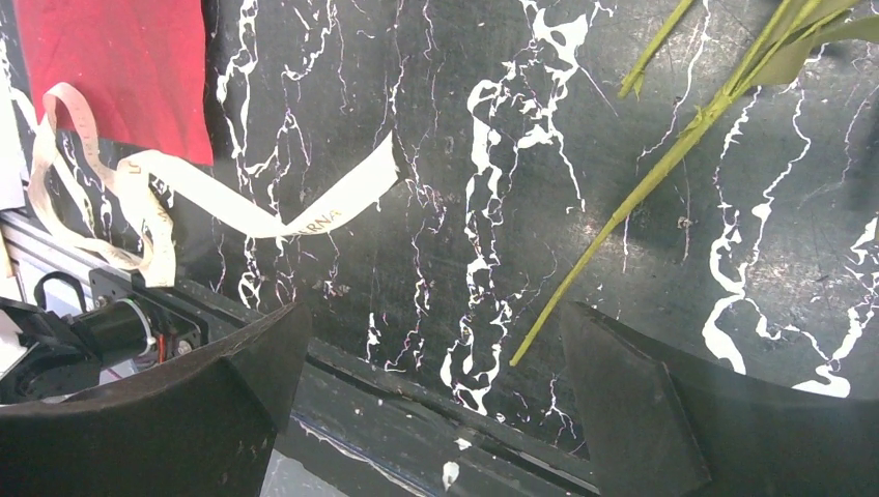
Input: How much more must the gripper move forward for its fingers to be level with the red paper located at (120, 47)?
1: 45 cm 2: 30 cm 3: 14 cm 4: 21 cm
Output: 2
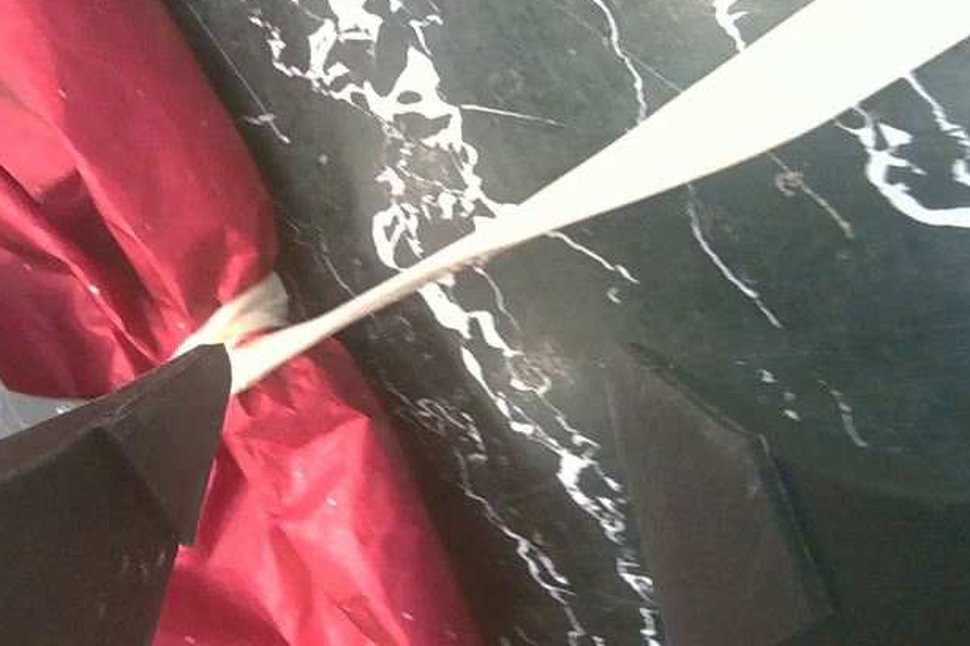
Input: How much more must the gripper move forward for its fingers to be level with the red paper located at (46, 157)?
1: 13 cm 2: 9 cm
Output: 2
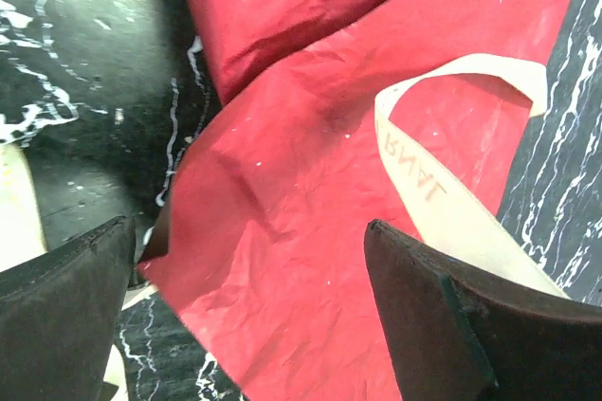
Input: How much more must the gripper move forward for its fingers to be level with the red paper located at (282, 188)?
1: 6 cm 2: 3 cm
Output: 2
